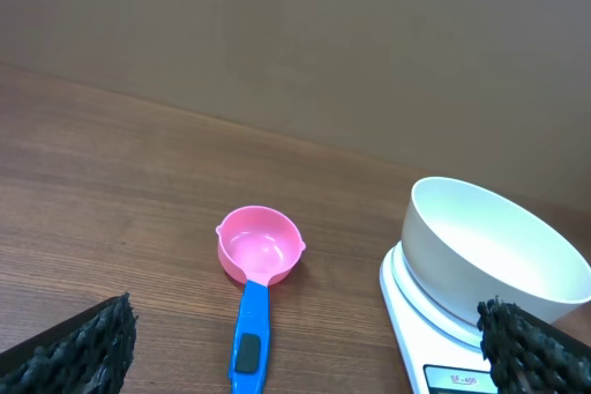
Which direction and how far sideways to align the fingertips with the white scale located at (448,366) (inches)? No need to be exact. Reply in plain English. Lining my fingers up with the white scale located at (448,366) takes a sideways move of 4 inches to the right.
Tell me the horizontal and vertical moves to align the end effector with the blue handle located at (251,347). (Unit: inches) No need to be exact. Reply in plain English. The horizontal and vertical correction to target the blue handle located at (251,347) is 2 inches to the left and 5 inches down.
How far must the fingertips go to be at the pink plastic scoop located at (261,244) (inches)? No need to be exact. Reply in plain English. The distance from the fingertips to the pink plastic scoop located at (261,244) is 10 inches.
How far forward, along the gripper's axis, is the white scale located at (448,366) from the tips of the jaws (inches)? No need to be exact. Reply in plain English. The fingertips would draw even with the white scale located at (448,366) after a forward move of 5 inches.
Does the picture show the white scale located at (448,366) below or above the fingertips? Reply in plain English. In the picture, the white scale located at (448,366) is below the fingertips.
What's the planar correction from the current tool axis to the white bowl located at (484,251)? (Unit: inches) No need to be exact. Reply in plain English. Aligning the claw with the white bowl located at (484,251) in the gripper's frame takes 7 inches to the right and 6 inches down.
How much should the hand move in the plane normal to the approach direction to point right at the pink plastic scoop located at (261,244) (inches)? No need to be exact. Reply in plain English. To center the pink plastic scoop located at (261,244) on the tool axis, the gripper moves 2 inches to the left and 5 inches down.
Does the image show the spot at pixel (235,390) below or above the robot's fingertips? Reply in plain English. In the image, the spot at pixel (235,390) is below the robot's fingertips.
